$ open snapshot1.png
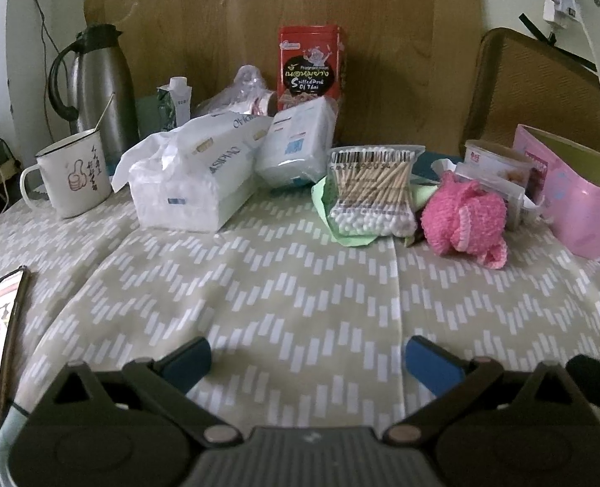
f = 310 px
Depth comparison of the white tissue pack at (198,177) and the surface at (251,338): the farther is the white tissue pack at (198,177).
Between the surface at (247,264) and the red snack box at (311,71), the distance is 29 cm.
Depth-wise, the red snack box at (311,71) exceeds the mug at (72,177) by 10 cm.
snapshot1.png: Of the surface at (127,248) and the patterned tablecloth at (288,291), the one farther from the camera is the surface at (127,248).
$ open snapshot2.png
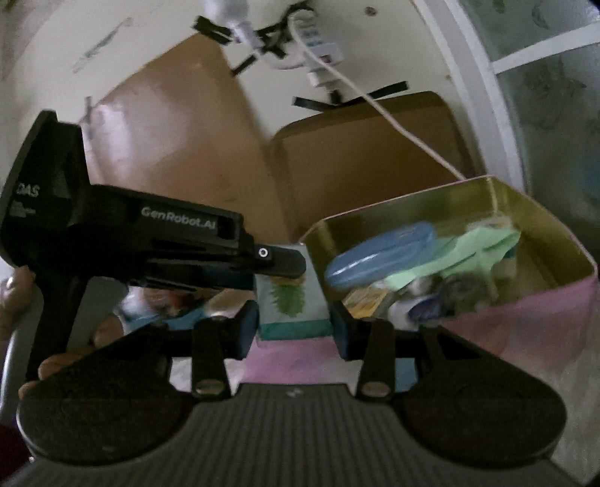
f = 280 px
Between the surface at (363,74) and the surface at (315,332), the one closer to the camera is the surface at (315,332).
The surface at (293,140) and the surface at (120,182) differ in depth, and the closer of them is the surface at (293,140).
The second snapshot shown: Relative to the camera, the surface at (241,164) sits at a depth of 50 cm.
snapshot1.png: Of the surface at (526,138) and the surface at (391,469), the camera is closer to the surface at (391,469).
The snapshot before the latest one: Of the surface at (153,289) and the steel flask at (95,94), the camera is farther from the steel flask at (95,94).
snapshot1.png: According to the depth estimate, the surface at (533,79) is 37 cm from the camera.
